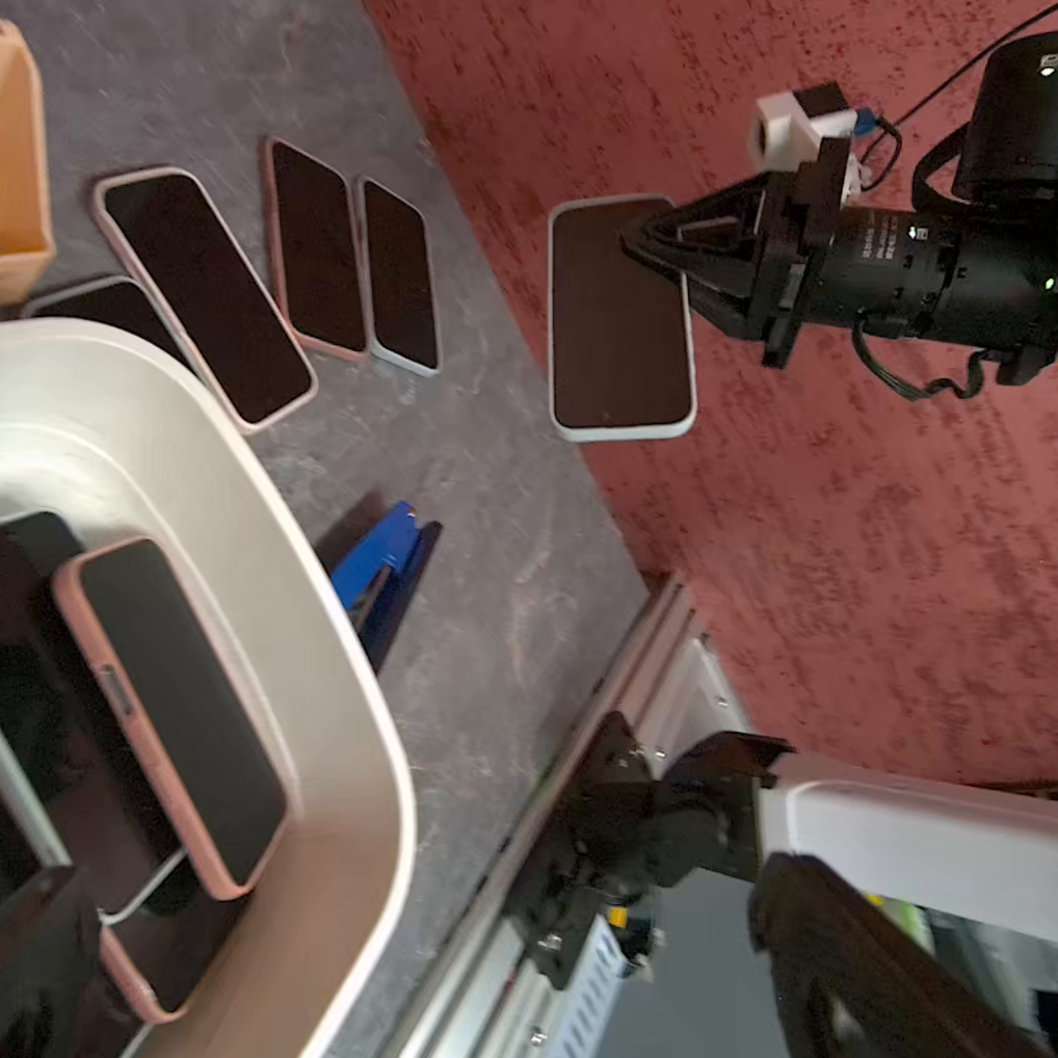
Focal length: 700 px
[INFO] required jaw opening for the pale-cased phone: 8 cm
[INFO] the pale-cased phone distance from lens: 39 cm
